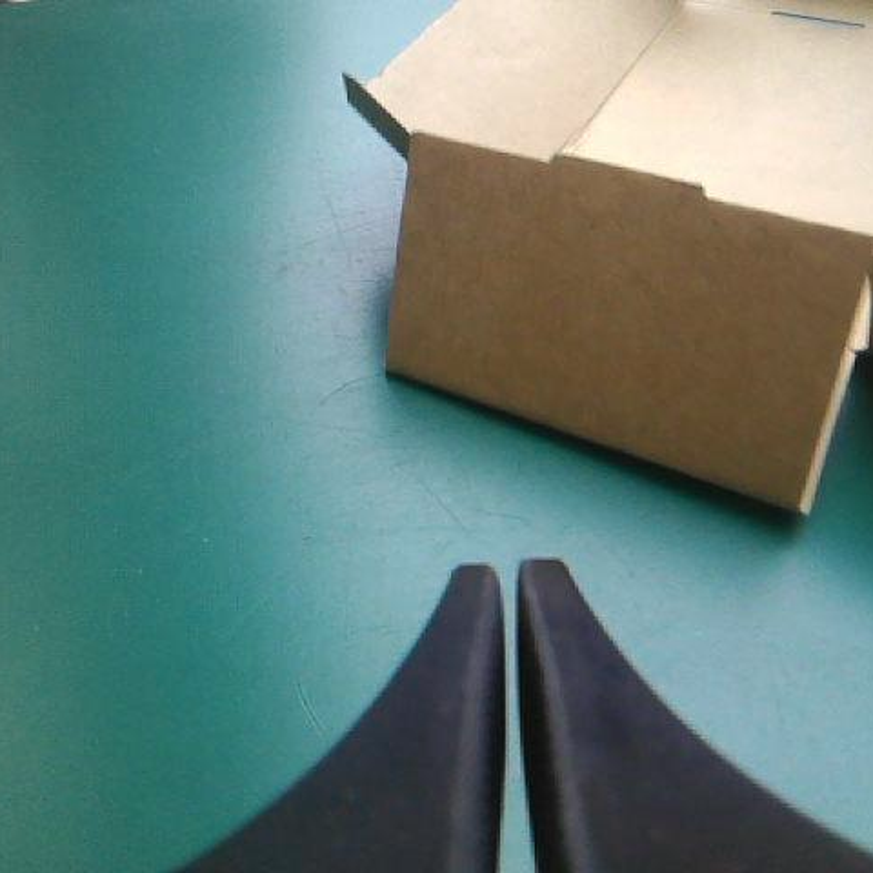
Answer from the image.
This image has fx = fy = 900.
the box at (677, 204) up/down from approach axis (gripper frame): 2cm up
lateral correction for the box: right
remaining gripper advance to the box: 22cm
